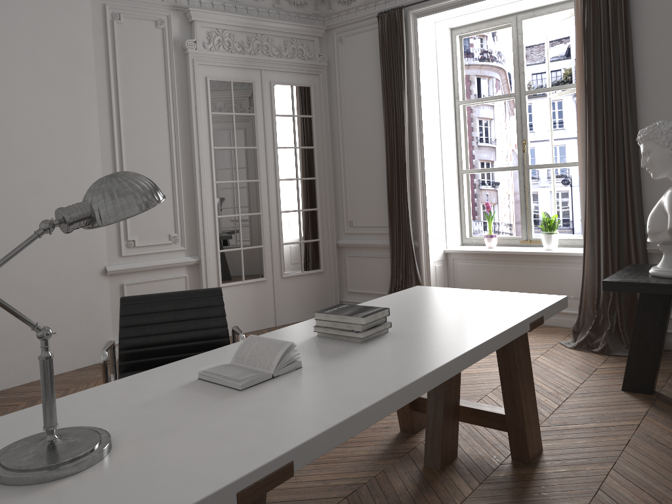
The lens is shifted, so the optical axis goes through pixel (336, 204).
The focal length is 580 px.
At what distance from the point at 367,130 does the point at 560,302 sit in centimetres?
357

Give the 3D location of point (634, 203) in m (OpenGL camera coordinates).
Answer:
(2.29, 0.01, -4.45)

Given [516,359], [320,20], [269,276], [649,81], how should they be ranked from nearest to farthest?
[516,359]
[649,81]
[269,276]
[320,20]

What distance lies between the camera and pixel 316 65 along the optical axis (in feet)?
20.5

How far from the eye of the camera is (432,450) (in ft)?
9.20

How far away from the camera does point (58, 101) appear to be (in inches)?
188

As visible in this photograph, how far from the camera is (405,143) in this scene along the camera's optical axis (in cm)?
572

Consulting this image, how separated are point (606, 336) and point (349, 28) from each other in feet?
12.8

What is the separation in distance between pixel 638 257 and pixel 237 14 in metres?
4.17

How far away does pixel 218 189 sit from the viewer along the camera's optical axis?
561cm

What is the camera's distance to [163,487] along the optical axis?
4.06 ft

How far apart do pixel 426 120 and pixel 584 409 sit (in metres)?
3.19

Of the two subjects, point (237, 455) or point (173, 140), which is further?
point (173, 140)

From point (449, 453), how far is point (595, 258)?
98.5 inches

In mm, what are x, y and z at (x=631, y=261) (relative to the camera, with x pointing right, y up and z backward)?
(2299, -440, -4511)

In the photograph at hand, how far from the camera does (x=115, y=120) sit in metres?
5.10

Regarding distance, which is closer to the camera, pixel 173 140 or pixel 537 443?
pixel 537 443

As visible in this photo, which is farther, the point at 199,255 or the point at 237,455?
the point at 199,255

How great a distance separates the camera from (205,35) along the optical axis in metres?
5.54

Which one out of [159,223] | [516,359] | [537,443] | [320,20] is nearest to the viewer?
[516,359]

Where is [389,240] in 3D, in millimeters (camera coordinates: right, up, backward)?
(544, -362, -5905)

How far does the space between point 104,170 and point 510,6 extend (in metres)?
4.04

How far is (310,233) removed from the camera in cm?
622
